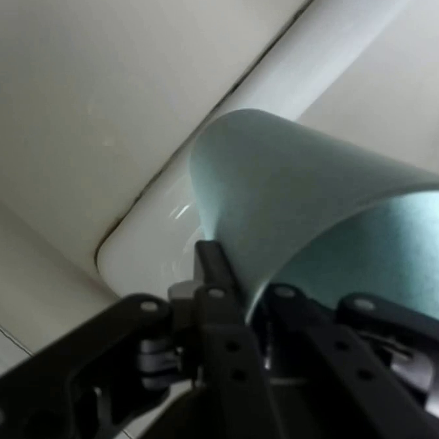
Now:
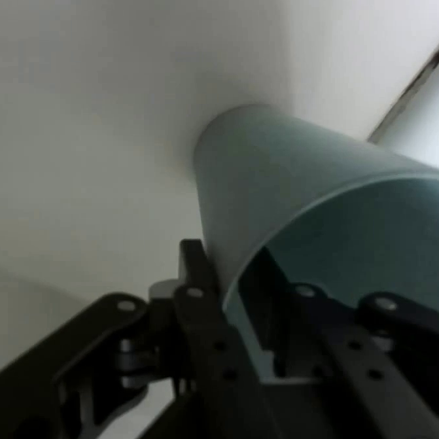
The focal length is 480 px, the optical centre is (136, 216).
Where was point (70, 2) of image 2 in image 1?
[10, 7]
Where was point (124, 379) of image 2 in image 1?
on the gripper
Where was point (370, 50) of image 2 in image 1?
[188, 73]
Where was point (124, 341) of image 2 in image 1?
on the gripper
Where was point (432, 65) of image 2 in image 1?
[232, 93]
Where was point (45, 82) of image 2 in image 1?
out of view
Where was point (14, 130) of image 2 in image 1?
out of view
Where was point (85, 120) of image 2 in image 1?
[12, 80]
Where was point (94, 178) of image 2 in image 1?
[14, 118]
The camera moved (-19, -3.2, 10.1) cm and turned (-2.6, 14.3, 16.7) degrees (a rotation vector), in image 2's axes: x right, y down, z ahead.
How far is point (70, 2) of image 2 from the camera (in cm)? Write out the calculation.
Same point in image 1: (10, 7)
Lens distortion: small
Without the rotation = (10, 7) rotated by (2.6, -14.3, -16.7) degrees = (-203, 24)
Shift in x = -203 − 70 = -273 px
Pixels from centre = -203 − 136 = -339 px
Depth = (focal length × move right − pixels from centre × move ahead) / shift = (480 × (-19) − (-339) × 10.1) / (-273) = (-9120 − (-3423.9)) / (-273) = -5696.1 / (-273) = 20.9 cm
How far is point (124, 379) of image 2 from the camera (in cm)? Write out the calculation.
Same point in image 1: it moves with the camera, so can't triangulate
Depth ≈ 12.1 cm
